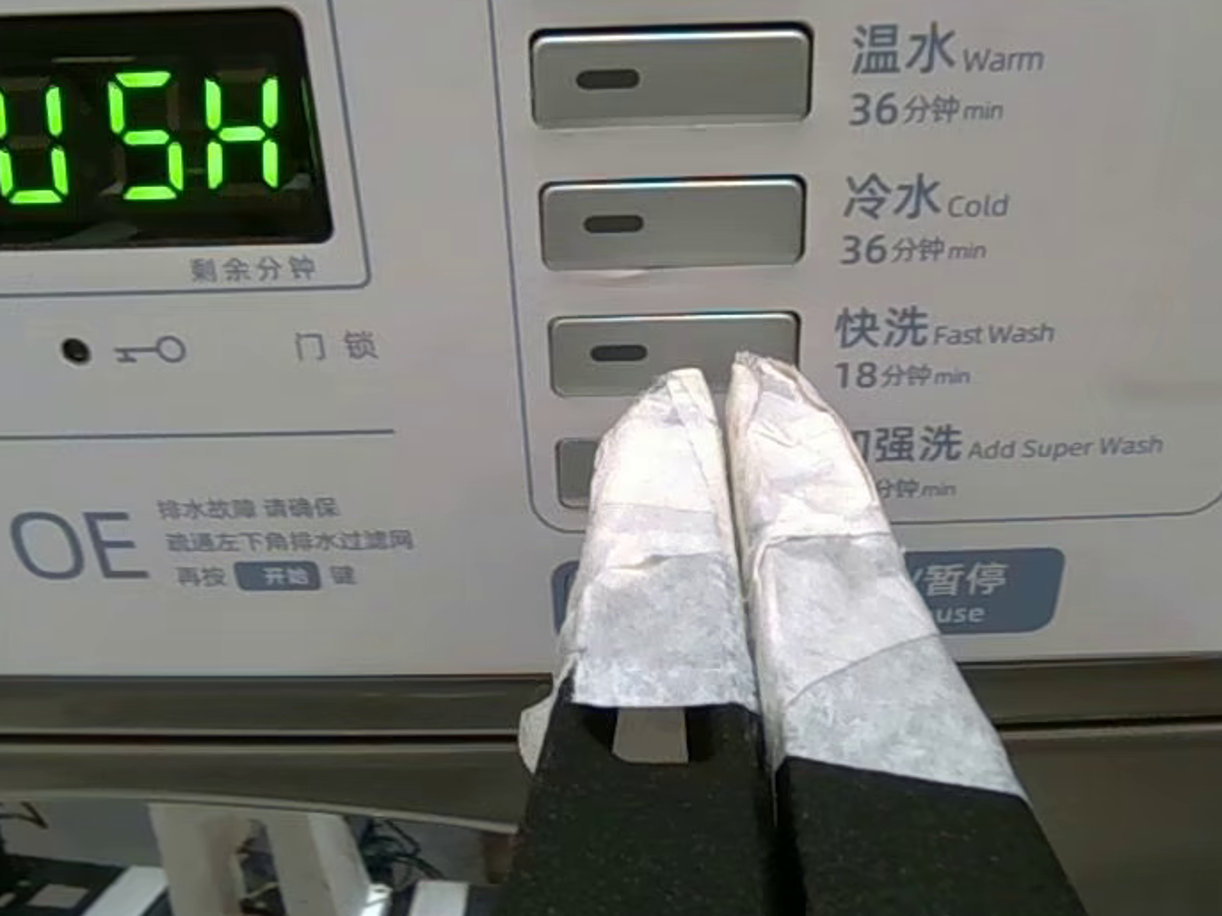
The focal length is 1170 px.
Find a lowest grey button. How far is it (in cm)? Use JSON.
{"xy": [641, 75], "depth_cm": 12.5}
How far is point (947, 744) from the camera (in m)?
0.080
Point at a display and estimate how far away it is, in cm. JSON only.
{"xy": [0, 134], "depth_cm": 13.0}
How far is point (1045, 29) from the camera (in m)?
0.123
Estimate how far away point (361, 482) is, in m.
0.150
